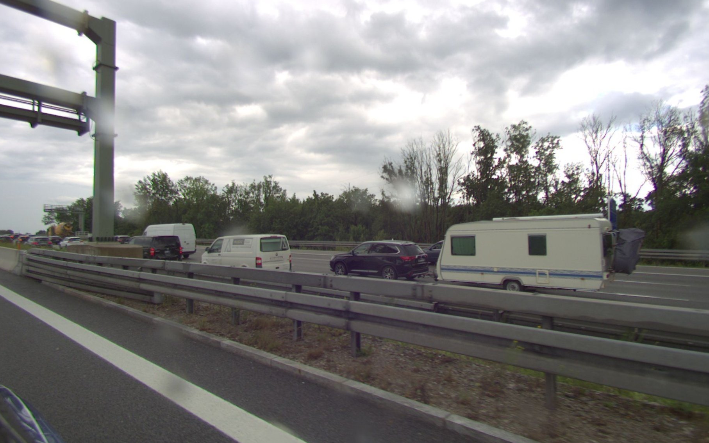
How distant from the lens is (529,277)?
12.2 meters

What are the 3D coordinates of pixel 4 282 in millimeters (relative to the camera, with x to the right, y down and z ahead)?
(-10518, 1789, 11345)

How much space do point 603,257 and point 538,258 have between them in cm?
168

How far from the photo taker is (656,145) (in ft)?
164

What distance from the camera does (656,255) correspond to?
10368 mm

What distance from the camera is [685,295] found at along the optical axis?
1319cm

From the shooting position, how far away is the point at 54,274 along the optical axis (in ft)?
33.1

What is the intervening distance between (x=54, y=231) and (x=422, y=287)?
86.3 m

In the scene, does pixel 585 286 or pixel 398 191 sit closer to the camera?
pixel 585 286

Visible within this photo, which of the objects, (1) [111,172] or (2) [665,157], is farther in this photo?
(2) [665,157]

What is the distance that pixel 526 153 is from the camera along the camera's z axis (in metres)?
63.1

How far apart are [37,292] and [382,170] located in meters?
57.1

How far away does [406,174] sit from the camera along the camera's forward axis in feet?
247

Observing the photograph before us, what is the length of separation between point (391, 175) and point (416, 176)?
5428mm

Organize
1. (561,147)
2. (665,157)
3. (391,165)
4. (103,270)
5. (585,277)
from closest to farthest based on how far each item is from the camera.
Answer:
(103,270)
(585,277)
(665,157)
(391,165)
(561,147)

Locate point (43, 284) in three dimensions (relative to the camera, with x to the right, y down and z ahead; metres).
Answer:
(-8.66, 1.69, 10.54)

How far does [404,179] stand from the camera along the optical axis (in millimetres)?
75411

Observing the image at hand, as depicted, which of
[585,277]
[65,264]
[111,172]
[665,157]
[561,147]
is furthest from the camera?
[561,147]

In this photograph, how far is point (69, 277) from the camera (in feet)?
30.9

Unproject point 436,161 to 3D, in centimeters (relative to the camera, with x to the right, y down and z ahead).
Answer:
(1328, -941, 6402)

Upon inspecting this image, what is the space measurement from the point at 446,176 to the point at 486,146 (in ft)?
24.7

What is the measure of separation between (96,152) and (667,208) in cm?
5181
